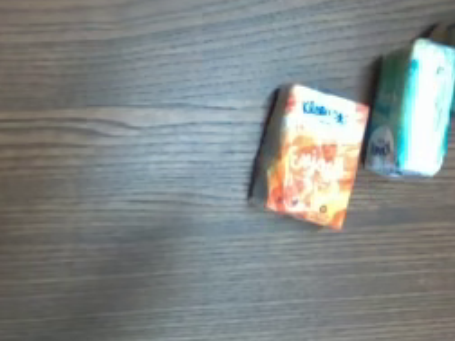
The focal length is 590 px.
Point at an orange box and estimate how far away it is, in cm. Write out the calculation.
Position in the image: (316, 127)
Edges: (293, 215), (328, 95)
Size in pixels = √((328 - 293)² + (215 - 95)²) = 125 px
Actual size ≈ 7.2 cm
Depth = focal length · actual size / size in pixels = 590 · 7.2 / 125 = 34.0 cm
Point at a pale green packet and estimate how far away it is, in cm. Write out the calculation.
Position in the image: (408, 127)
Edges: (401, 176), (424, 41)
Size in pixels = √((424 - 401)² + (176 - 41)²) = 137 px
Actual size ≈ 7.6 cm
Depth = focal length · actual size / size in pixels = 590 · 7.6 / 137 = 32.7 cm
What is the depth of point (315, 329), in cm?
35.8
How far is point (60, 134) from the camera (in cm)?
34.3
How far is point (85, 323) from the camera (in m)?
0.34
